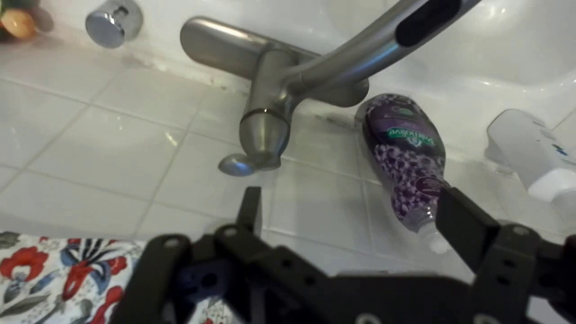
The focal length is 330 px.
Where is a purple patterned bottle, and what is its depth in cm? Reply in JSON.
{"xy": [407, 149], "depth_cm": 37.2}
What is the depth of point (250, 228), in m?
0.125
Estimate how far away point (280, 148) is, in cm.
31.2
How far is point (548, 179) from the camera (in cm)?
38.1
